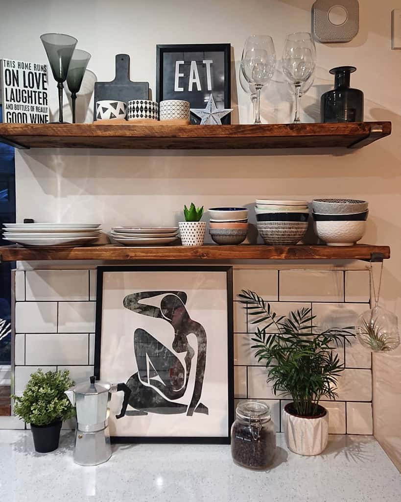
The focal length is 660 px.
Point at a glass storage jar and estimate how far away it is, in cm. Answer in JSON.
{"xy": [253, 435], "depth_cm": 172.5}
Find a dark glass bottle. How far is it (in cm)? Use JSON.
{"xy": [342, 99], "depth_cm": 177.4}
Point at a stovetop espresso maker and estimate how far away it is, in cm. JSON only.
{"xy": [91, 421], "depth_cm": 175.5}
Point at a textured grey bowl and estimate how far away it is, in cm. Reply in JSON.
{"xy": [339, 206], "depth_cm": 172.5}
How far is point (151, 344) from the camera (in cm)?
189.7
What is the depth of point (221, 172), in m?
1.923
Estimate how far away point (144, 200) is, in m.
1.934
